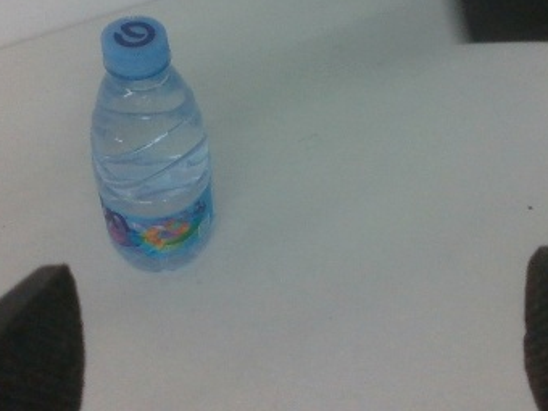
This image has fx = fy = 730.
<question>Tell me the width of the bottle at (153,147) in the real world.
a: 6.2 centimetres
b: 10.3 centimetres</question>
<answer>a</answer>
<question>Estimate the camera's range to the bottle at (153,147).
a: 6.1 centimetres
b: 20.6 centimetres
c: 11.3 centimetres
d: 37.9 centimetres</question>
<answer>d</answer>
